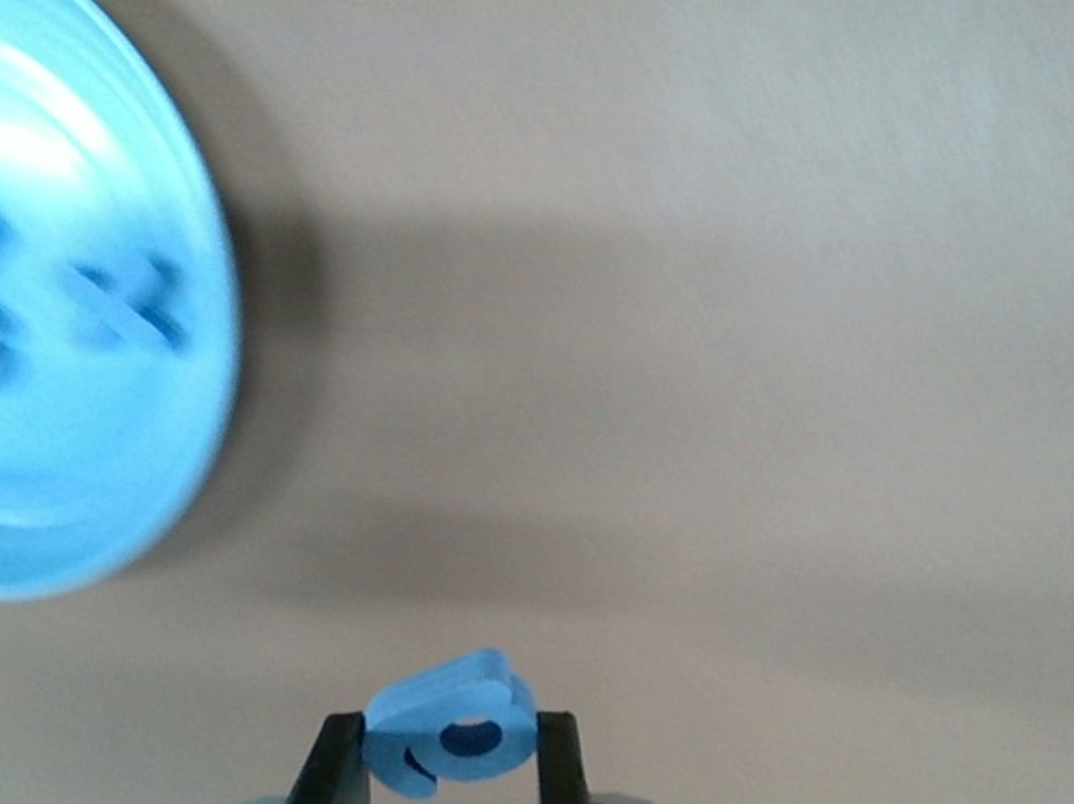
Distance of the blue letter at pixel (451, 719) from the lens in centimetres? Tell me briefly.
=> Depth: 14.3cm.
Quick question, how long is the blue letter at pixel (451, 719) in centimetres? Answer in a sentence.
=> It's about 3.2cm long.
